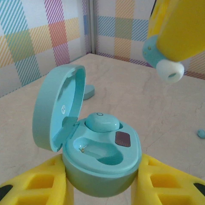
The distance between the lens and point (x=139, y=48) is 76.4 cm.
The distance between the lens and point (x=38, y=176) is 6.7 cm.
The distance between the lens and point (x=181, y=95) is 52.6 cm.
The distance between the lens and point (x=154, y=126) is 41.2 cm.
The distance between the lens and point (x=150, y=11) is 66.5 cm.
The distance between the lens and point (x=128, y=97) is 51.7 cm.
